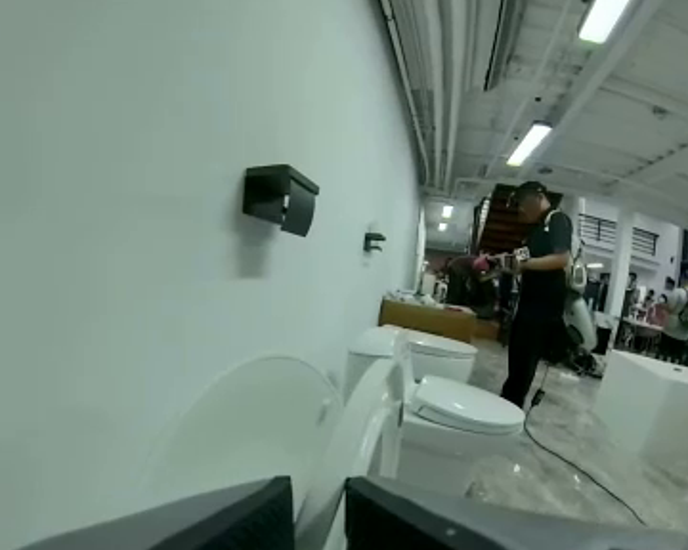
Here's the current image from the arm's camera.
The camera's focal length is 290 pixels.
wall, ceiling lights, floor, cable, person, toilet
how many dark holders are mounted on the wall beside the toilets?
There are two dark holders on the wall.

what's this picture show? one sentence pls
A gripper is holding a raised white toilet seat or lid next to a pale wall, with other toilets and a person in a black cap standing further back in a large indoor space.

Estimate the camera's range to the spot at x=547, y=463. Answer in a sentence.
The spot at x=547, y=463 sits about 1230 mm away.

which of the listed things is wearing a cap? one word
Person

Distance from the spot at x=505, y=214 to the lid at pixel x=253, y=421? Tell me briefly.
Roughly 5867 mm in a straight line.

Quick sanity check: the spot at x=58, y=289 more than 100 mm out from the camera?
Yes

The lid at pixel x=253, y=421 is how far from the camera? Answer in a sentence.
The depth is 200 mm.

